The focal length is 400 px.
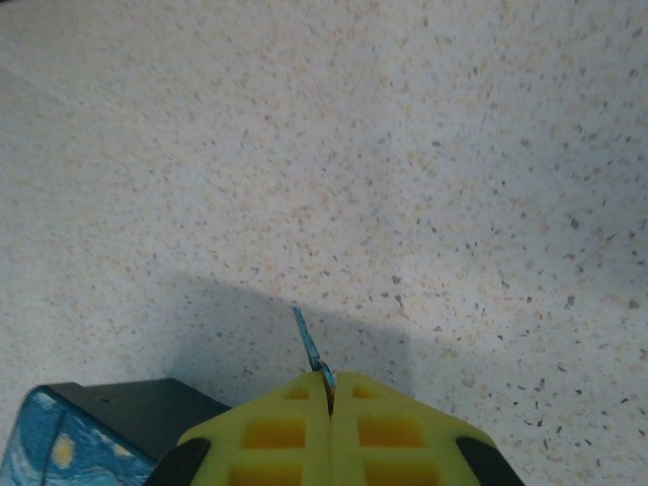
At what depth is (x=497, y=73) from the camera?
0.621ft

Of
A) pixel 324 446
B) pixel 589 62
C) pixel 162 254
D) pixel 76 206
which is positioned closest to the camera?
pixel 324 446

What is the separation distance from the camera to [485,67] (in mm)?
192

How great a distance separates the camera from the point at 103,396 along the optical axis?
18.4 cm

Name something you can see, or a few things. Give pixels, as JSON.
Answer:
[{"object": "key", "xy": [306, 343]}]

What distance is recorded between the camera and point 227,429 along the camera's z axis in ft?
0.218

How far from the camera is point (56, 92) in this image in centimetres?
38.3

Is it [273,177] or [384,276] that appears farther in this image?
[273,177]

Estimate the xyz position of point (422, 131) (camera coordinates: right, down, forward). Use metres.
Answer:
(0.049, -0.059, 0.201)

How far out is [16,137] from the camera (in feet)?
1.312

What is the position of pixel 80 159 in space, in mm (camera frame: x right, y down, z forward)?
(-211, -75, 338)

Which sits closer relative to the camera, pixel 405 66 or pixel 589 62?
pixel 589 62

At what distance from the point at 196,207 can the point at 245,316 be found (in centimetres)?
8.5

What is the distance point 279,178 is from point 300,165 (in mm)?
15

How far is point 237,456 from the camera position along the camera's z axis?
0.059 meters

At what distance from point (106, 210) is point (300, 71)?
0.602ft

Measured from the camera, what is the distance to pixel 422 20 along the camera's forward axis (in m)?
0.214

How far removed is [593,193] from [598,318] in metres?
0.050
